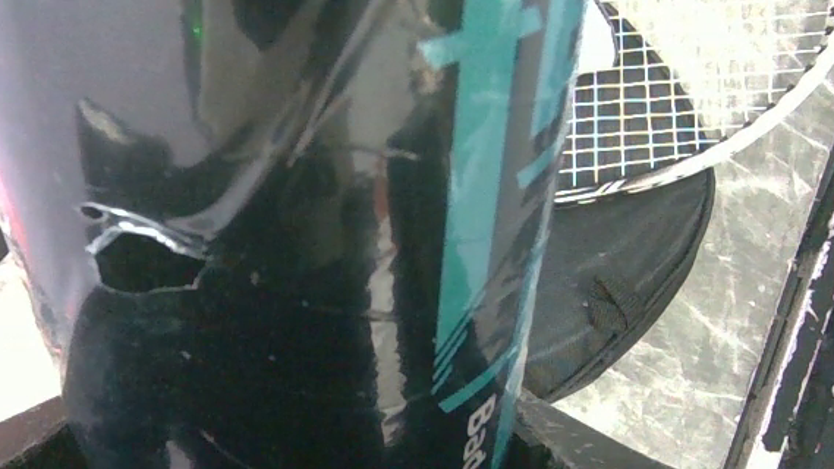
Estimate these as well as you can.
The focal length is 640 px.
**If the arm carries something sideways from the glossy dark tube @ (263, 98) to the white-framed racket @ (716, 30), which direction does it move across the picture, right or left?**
right

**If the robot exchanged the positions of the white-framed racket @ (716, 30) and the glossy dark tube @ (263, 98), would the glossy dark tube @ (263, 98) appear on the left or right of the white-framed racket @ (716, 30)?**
right

